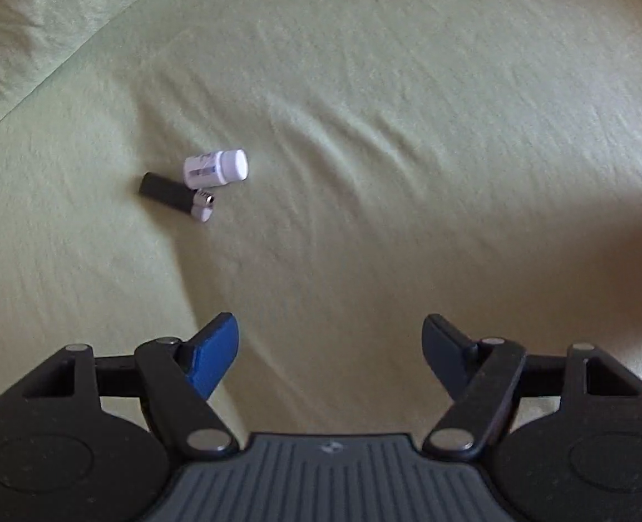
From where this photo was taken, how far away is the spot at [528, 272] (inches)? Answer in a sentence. In this image, the depth of the spot at [528, 272] is roughly 11.6 inches.
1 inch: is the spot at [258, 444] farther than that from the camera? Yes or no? yes
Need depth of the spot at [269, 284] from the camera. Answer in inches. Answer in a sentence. Seen from the camera, the spot at [269, 284] lies at a depth of 12.3 inches.
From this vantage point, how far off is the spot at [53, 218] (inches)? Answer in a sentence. Along the camera's viewing axis, the spot at [53, 218] is 13.0 inches out.
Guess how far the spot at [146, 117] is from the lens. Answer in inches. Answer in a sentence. The spot at [146, 117] has a depth from the camera of 13.9 inches.
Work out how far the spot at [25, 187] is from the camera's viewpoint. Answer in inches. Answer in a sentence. Along the camera's viewing axis, the spot at [25, 187] is 13.2 inches out.
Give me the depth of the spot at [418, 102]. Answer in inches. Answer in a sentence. The estimated depth of the spot at [418, 102] from the camera is 12.6 inches.
